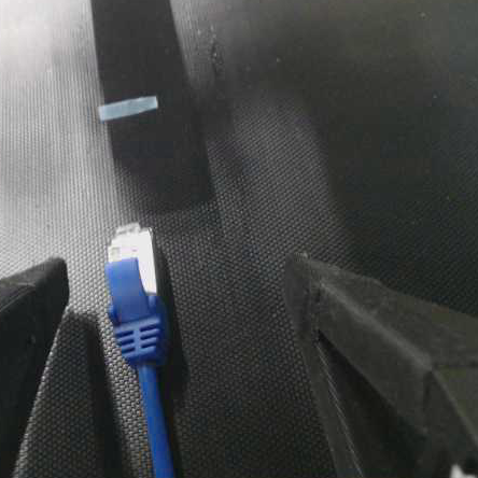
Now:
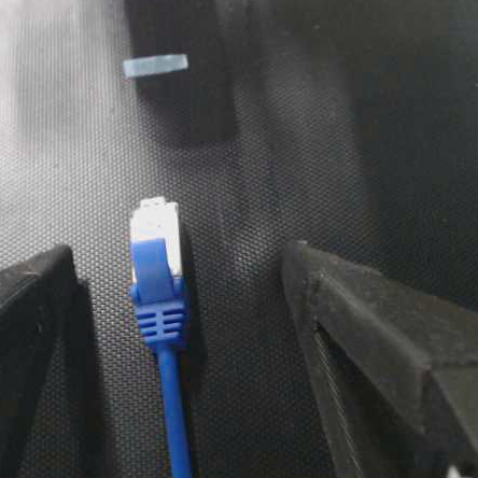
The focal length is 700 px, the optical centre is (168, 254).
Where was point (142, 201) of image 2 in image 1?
[118, 229]
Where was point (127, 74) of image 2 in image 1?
[102, 118]
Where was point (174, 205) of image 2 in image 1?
[148, 229]
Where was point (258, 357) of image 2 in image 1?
[241, 371]
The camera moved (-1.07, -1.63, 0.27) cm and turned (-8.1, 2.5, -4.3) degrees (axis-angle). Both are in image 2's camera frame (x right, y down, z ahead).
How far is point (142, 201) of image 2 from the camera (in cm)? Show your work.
In image 1: (118, 229)
Lens distortion: small
Corrected for the turn = (118, 229) rotated by (8.1, -2.5, 4.3) degrees = (92, 124)
Shift in y = 124 - 201 = -77 px
Pixels from centre = 124 - 254 = -130 px
Depth = (focal length × move down - pixels from centre × move ahead) / shift = (700 × (-1.63) - (-130) × 0.27) / (-77) = (-1141 - (-35.1)) / (-77) = -1105.9 / (-77) = 14.4 cm
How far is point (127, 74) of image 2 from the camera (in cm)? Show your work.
In image 1: (102, 118)
Lens distortion: small
Corrected for the turn = (102, 118) rotated by (8.1, -2.5, 4.3) degrees = (82, 5)
Shift in y = 5 - 74 = -69 px
Pixels from centre = 5 - 254 = -249 px
Depth = (focal length × move down - pixels from centre × move ahead) / shift = (700 × (-1.63) - (-249) × 0.27) / (-69) = (-1141 - (-67.23)) / (-69) = -1073.77 / (-69) = 15.6 cm
